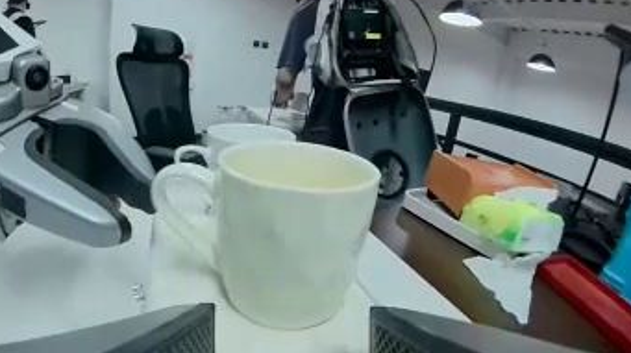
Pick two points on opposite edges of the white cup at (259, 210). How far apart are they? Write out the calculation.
Actual size ~ 9.6 cm
Endpoints: (235, 307), (277, 142)
Size in the image = sqrt((277 - 235)**2 + (307 - 142)**2) = 170 px
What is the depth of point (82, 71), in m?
2.854
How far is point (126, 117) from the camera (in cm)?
310.8
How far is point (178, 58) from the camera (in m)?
1.457
